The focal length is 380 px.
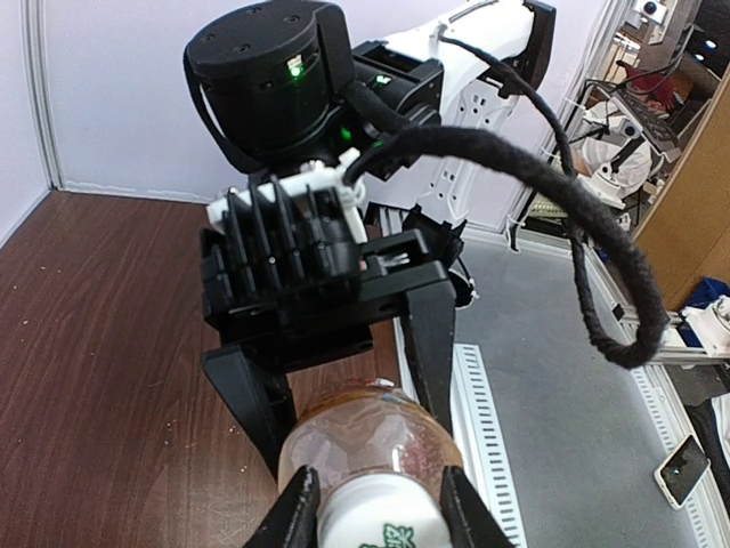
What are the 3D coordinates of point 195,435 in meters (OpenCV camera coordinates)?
(-0.197, 0.165, 0.369)

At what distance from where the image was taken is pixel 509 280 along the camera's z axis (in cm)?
70.5

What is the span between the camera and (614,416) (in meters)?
0.516

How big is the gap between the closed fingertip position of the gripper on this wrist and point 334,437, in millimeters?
22

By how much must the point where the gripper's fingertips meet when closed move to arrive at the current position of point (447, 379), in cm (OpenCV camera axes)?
(2.7, -1.6, 5.2)

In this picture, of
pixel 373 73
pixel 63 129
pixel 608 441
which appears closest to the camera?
pixel 373 73

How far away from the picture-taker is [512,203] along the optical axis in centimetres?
77.7

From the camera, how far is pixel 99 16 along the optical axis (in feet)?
1.414

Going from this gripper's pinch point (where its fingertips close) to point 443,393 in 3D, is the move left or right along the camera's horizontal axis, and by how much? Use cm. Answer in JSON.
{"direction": "right", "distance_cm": 2.5}

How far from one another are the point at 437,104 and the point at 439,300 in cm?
15.7

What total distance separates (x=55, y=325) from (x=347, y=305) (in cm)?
50.0

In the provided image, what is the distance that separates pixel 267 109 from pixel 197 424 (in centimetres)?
36.2

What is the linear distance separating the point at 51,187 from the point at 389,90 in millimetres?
826

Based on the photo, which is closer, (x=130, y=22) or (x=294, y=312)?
(x=294, y=312)

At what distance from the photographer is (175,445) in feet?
1.157

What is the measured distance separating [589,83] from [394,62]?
1.768ft

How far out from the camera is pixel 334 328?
0.510ft

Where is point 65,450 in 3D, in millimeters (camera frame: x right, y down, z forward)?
(-341, 181, 301)

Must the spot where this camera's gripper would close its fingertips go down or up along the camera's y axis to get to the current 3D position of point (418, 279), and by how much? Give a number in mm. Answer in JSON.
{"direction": "up", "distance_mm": 55}

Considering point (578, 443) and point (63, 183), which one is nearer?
point (578, 443)

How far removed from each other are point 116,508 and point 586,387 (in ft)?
2.180

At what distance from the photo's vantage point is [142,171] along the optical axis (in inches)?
25.61

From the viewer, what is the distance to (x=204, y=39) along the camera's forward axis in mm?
131

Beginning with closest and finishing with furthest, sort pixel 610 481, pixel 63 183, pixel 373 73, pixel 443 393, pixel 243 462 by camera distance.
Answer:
pixel 443 393 → pixel 373 73 → pixel 243 462 → pixel 610 481 → pixel 63 183

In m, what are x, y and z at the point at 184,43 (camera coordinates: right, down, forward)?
(-0.320, -0.403, 0.501)

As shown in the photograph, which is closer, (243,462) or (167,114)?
(243,462)

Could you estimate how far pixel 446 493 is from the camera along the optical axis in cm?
8.2
